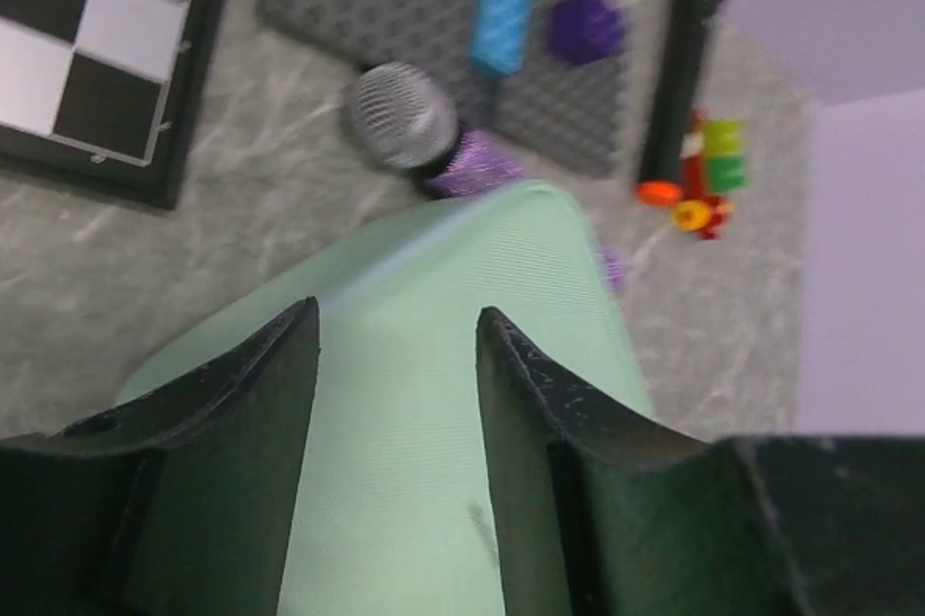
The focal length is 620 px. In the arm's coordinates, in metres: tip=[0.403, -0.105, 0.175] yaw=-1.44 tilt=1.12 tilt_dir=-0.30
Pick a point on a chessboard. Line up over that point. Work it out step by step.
Chessboard: pixel (47, 13)
Going straight down, the gripper lands at: (172, 303)
Error right in the picture: about -0.058 m
Error up in the picture: about 0.110 m
Picture right, in the arm's axes = (cos(yaw), sin(yaw)) = (cos(-1.44), sin(-1.44)) = (0.130, -0.991)
Picture up, in the arm's axes = (-sin(yaw), cos(yaw)) = (0.991, 0.130)
Move = error right * picture right + error up * picture up = -0.058 * (0.130, -0.991) + 0.110 * (0.991, 0.130) = (0.101, 0.072) m
Goal = tip + move = (0.403, -0.105) + (0.101, 0.072) = (0.504, -0.033) m
Length of the move = sqrt(0.101^2 + 0.072^2) = 0.124 m
Lined up before moving (within 0.02 m)? 0.124 >= 0.02, so no
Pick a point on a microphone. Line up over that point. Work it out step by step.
Microphone: pixel (403, 115)
Going straight down, the gripper lands at: (172, 303)
Error right in the picture: about 0.093 m
Error up in the picture: about 0.094 m
Picture right, in the arm's axes = (cos(yaw), sin(yaw)) = (cos(-1.44), sin(-1.44)) = (0.130, -0.991)
Picture up, in the arm's axes = (-sin(yaw), cos(yaw)) = (0.991, 0.130)
Move = error right * picture right + error up * picture up = 0.093 * (0.130, -0.991) + 0.094 * (0.991, 0.130) = (0.105, -0.080) m
Goal = tip + move = (0.403, -0.105) + (0.105, -0.080) = (0.508, -0.185) m
Length of the move = sqrt(0.105^2 + (-0.080)^2) = 0.132 m
Lined up before moving (within 0.02 m)? 0.132 >= 0.02, so no
